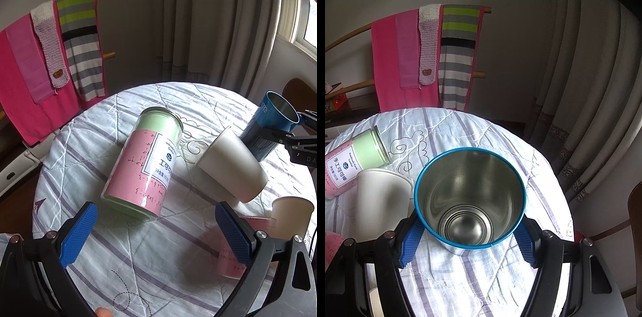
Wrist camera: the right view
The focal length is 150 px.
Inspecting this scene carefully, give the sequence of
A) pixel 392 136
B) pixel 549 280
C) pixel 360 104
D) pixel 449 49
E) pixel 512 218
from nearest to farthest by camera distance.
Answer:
pixel 549 280
pixel 512 218
pixel 392 136
pixel 449 49
pixel 360 104

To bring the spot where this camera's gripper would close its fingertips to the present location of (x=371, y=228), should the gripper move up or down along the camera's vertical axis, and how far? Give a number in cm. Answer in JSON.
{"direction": "down", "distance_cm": 1.9}

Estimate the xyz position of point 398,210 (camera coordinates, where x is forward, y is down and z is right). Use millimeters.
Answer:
(124, 50, -83)

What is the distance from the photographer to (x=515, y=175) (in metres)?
0.094

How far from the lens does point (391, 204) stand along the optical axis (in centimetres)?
12.0

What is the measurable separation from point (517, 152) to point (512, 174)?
174 millimetres

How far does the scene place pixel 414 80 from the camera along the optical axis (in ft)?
2.627

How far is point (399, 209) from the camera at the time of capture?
126 millimetres

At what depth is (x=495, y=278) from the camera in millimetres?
127

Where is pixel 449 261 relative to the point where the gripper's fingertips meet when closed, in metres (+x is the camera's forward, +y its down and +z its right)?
(0.009, 0.069, -0.022)

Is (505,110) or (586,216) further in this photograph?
(505,110)

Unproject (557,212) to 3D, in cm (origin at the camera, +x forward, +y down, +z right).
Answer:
(19.4, 7.7, 11.2)

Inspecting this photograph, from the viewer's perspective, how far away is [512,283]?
12.4 cm

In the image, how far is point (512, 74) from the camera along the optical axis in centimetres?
103.2

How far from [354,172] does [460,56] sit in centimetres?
86.2

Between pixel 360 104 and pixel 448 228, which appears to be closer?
pixel 448 228

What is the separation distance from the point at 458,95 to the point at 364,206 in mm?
934

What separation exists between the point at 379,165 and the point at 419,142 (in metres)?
0.091

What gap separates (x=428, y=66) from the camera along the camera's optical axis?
2.457ft

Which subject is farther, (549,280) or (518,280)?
(518,280)

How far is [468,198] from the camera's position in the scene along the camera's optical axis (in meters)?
0.128

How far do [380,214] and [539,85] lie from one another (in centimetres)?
120.4

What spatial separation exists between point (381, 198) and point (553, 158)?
38.35 inches

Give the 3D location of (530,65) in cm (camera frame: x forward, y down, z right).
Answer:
(98.1, -72.8, 38.2)

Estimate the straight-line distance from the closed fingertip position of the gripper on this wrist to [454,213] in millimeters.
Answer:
14

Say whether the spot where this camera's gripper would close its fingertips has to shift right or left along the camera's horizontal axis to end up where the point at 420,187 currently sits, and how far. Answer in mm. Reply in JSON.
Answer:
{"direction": "left", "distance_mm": 26}

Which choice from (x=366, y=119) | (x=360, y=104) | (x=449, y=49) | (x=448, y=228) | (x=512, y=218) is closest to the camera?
(x=512, y=218)
